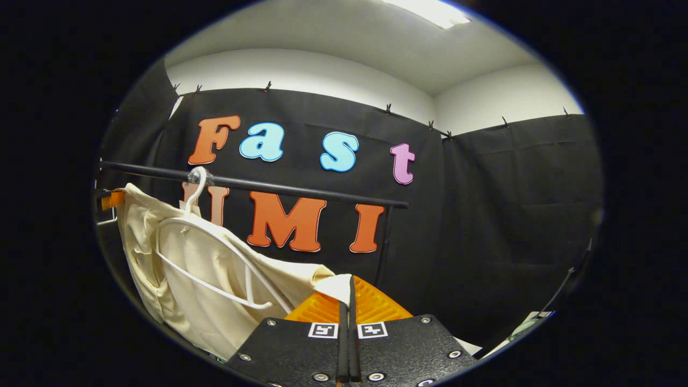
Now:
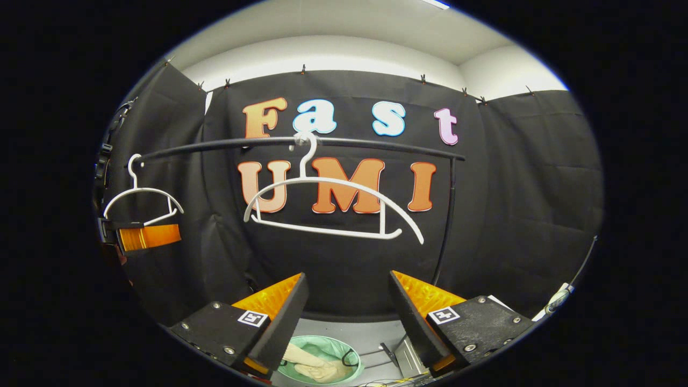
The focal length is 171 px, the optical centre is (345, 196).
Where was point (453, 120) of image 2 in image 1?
[411, 157]
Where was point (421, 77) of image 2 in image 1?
[387, 107]
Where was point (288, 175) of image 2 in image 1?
[224, 201]
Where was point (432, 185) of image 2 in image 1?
[378, 227]
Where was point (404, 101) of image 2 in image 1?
[360, 133]
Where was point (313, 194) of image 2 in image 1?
[248, 225]
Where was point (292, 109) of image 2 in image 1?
[243, 131]
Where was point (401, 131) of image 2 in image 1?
[350, 167]
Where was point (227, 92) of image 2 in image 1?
[194, 100]
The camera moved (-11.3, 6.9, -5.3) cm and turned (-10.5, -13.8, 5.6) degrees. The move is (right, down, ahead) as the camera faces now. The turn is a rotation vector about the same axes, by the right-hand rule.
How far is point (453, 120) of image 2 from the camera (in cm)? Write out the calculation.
Same point in image 1: (411, 157)
Lens distortion: too large to triangulate
Depth by eye ≈ 88.2 cm
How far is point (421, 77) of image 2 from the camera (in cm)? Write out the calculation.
Same point in image 1: (387, 107)
Lens distortion: too large to triangulate
Depth by eye ≈ 84.6 cm
